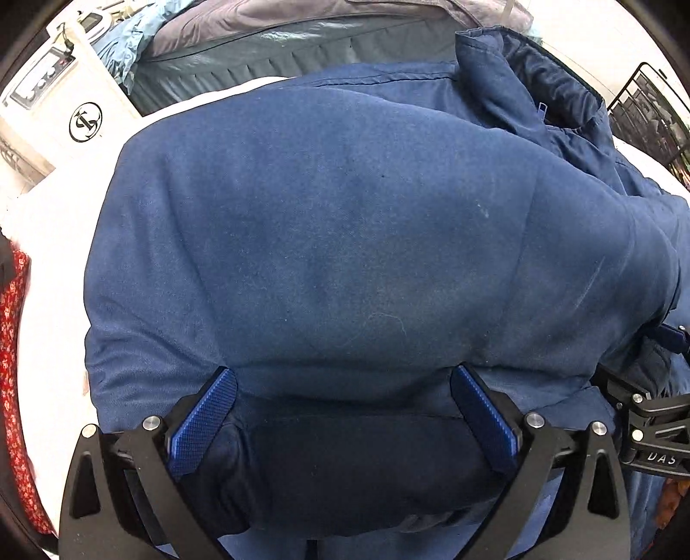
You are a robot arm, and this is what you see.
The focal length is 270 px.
Which is farther from the spot the photo was taken from, the spot at column 367, row 329 or the spot at column 504, row 440? Reply in plain English.
The spot at column 367, row 329 is farther.
is the spot at column 373, row 342 further away than 200 millimeters from cam
(Y/N)
N
Now find how far the spot at column 223, row 340 is from the spot at column 373, row 342. Give it in mm. Reply in plain English.
It's about 66 millimeters.
Estimate the camera's range to the spot at column 223, row 340. Give it in mm. Reply in plain English.
Roughly 108 millimeters from the viewpoint.
Determine the distance from the spot at column 367, row 329 to the spot at column 532, row 391. Give it in mm. Reply in plain English.
Roughly 95 millimeters in a straight line.
From where this photo was taken, how far away is the spot at column 532, row 391 in mm? Reply in plain English.
Somewhere near 103 millimeters.
depth of the spot at column 202, row 336
Give it in mm. Reply in plain English.
I'd estimate 108 millimeters.
I'm checking: the spot at column 196, row 228 further than 49 millimeters from the camera? (Y/N)
Y
